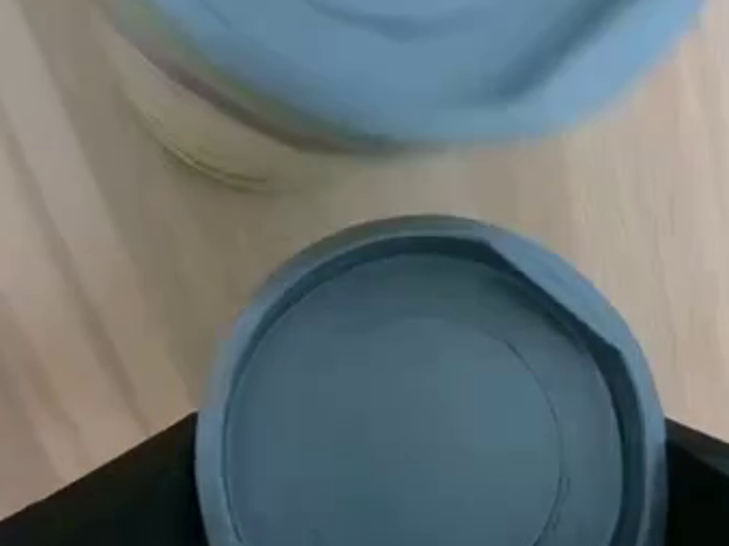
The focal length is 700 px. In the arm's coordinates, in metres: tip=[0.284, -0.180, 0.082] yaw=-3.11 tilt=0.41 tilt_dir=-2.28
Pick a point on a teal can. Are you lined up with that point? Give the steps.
Teal can: pixel (433, 454)
Going straight down, the gripper lands at: (433, 437)
Error right in the picture ≈ -0.006 m
Error up in the picture ≈ 0.001 m
Picture right, in the arm's axes = (cos(yaw), sin(yaw)) = (cos(-3.11), sin(-3.11)) = (-1.000, -0.032)
Picture up, in the arm's axes = (-sin(yaw), cos(yaw)) = (0.032, -1.000)
Move = error right · picture right + error up · picture up = -0.006 · (-1.000, -0.032) + 0.001 · (0.032, -1.000) = (0.006, -0.001) m
New position = tip + move = (0.284, -0.180) + (0.006, -0.001) = (0.290, -0.181) m
Distance to move = √(0.006² + (-0.001)²) = 0.006 m
Lined up (within 0.02 m)? 0.006 < 0.02, so yes
